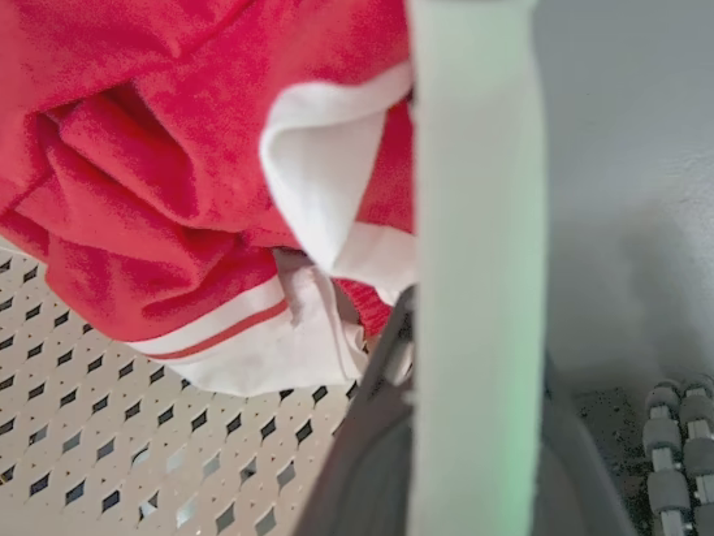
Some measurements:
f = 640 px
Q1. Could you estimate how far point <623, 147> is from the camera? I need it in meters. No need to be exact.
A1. about 0.34 meters

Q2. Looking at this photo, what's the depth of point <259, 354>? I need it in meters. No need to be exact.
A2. about 0.21 meters

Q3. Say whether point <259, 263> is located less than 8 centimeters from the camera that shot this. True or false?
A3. false

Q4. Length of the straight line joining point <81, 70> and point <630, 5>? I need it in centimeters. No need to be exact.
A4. about 26 centimeters

